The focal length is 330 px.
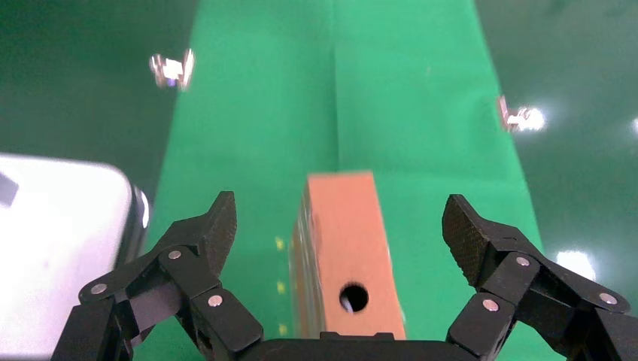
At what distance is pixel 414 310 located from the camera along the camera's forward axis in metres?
0.43

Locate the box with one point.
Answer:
[346, 241]

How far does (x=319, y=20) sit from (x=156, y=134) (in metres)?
0.36

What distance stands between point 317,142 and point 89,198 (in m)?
0.33

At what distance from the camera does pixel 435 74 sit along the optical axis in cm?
58.1

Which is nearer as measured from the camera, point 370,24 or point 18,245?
point 18,245

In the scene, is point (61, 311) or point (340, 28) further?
point (340, 28)

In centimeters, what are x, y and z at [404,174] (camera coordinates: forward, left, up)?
(49.8, -12.6, 1.4)

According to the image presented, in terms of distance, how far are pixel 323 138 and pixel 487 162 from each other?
0.26 meters

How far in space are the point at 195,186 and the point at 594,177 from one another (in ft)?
2.03

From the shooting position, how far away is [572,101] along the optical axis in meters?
0.57

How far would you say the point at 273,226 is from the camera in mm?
456

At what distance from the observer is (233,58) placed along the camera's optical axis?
55.9cm

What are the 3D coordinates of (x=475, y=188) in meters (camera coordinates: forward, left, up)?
(0.497, -0.235, -0.007)

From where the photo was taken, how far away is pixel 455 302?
0.43m

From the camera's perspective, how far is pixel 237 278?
427mm

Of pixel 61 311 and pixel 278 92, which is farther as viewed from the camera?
pixel 278 92

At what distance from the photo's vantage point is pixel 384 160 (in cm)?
50.5
